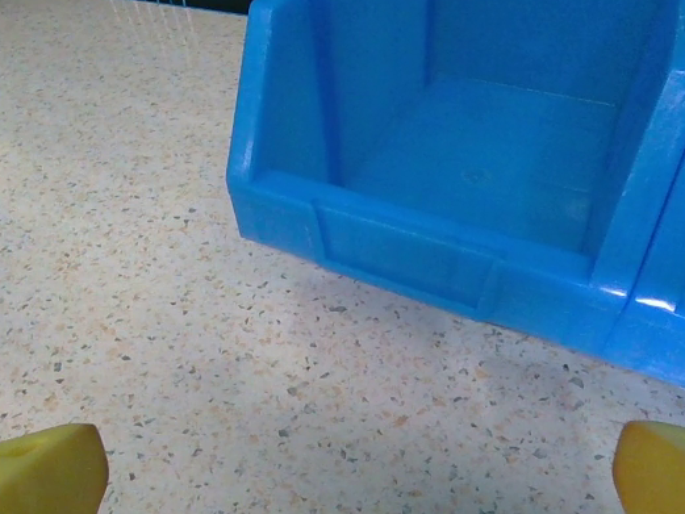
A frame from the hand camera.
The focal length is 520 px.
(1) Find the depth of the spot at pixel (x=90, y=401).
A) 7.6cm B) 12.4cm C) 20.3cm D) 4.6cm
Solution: C
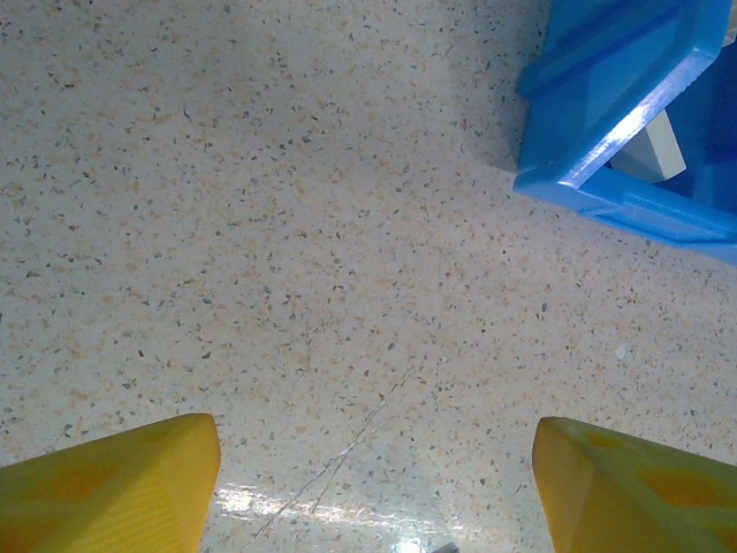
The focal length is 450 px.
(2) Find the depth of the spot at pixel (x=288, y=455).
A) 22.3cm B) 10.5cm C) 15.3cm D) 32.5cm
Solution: A
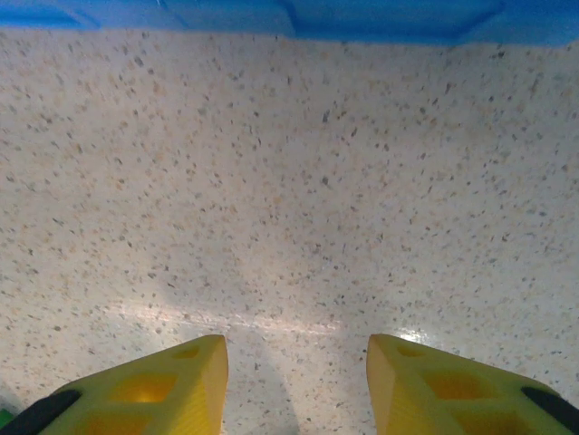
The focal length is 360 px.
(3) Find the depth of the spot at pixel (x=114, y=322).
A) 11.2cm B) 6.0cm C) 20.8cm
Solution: C
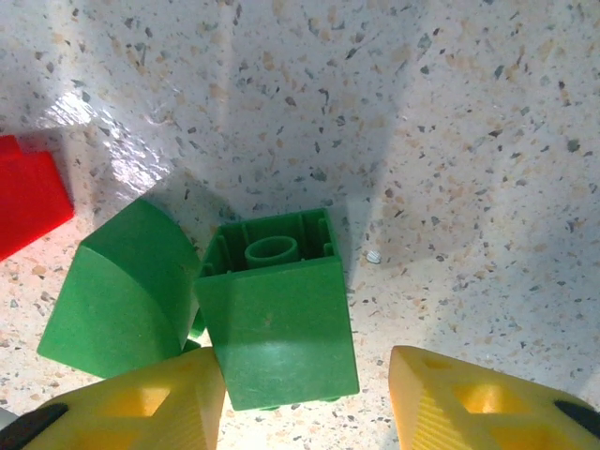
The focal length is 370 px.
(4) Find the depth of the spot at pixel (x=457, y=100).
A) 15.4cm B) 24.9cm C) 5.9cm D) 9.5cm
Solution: D
